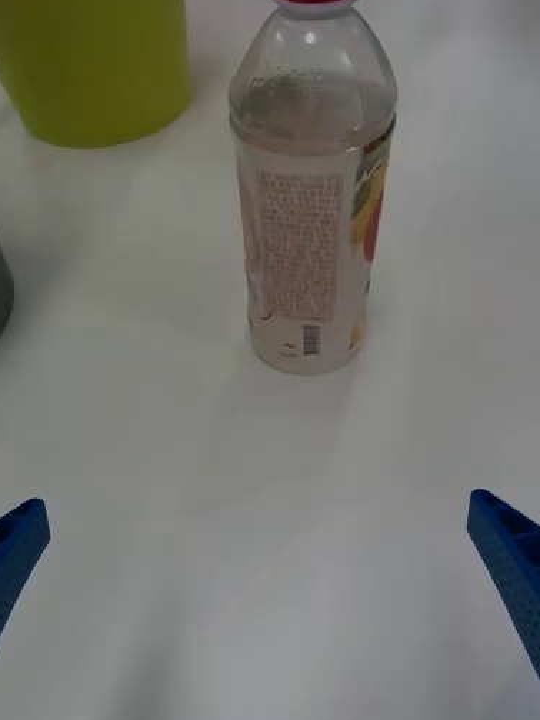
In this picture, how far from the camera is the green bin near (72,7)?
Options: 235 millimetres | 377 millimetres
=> 377 millimetres
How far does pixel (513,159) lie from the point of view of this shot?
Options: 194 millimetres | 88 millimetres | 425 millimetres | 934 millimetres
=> 425 millimetres
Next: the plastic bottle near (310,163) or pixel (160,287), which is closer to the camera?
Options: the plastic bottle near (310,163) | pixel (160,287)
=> the plastic bottle near (310,163)
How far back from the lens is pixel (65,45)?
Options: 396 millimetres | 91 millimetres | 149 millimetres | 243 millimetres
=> 396 millimetres
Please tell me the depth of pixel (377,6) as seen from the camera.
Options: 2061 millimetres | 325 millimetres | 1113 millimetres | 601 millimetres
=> 601 millimetres
